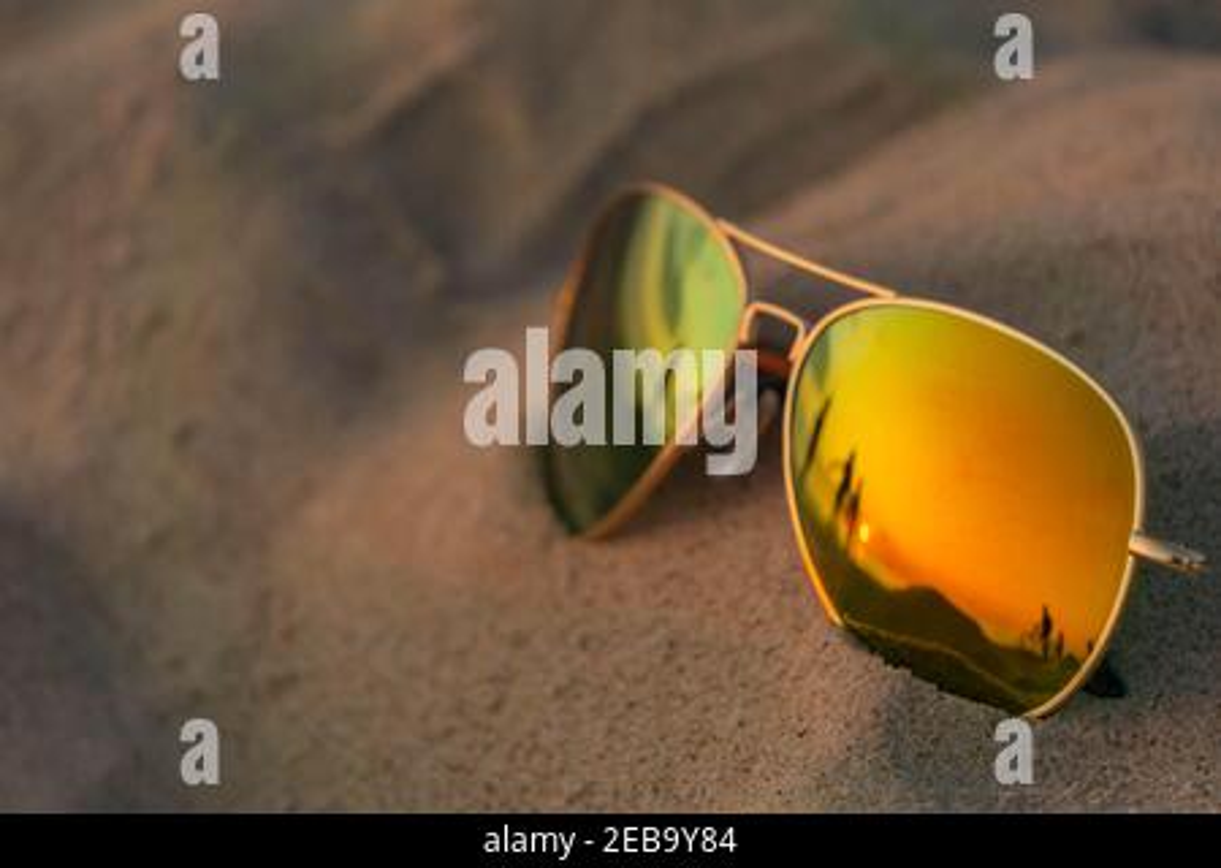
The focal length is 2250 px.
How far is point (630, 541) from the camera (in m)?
0.44
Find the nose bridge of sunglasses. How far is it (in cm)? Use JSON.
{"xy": [771, 345], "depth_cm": 43.6}
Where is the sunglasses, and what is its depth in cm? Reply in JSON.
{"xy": [885, 457], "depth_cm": 38.2}
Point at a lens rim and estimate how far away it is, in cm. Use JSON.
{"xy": [1043, 351], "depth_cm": 36.5}
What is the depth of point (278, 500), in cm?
49.0
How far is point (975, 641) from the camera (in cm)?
36.6
